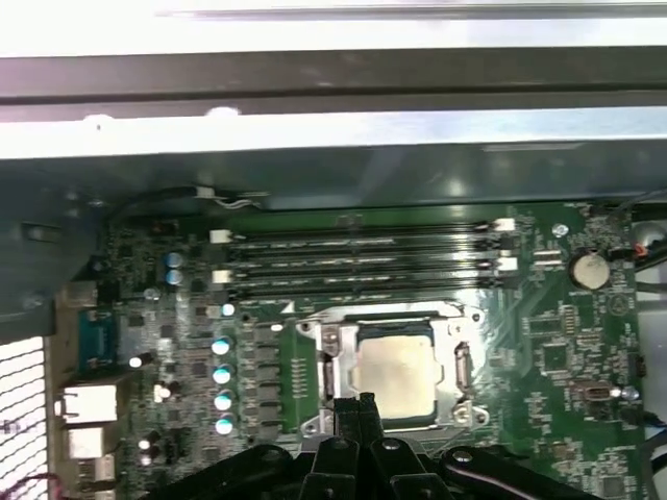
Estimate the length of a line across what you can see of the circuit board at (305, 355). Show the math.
True size ≈ 29.0 cm
Edge pixels: (118, 359), (639, 349)
Apparent size = √((639 - 118)² + (359 - 349)²) = 521 px
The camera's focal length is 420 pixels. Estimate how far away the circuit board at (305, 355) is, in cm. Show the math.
Depth = focal length · true size / apparent size = 420 · 29.0 / 521 = 23.4 cm
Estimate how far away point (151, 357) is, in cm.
22.0
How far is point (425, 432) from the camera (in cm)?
22.2
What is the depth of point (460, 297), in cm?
22.8
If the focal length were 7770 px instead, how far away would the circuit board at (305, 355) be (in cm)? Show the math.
Depth = focal length · true size / apparent size = 7770 · 29.0 / 521 = 432.5 cm
